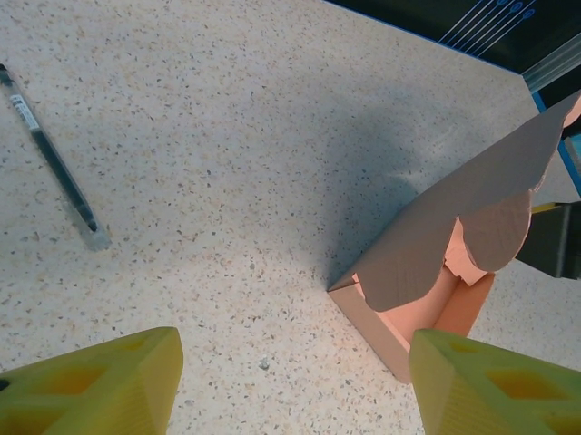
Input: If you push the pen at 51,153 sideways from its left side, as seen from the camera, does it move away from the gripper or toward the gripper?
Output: toward the gripper
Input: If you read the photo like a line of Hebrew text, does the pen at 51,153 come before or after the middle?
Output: after
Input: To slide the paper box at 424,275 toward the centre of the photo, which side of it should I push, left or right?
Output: right
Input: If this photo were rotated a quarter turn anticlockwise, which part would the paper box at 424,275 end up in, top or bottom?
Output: top
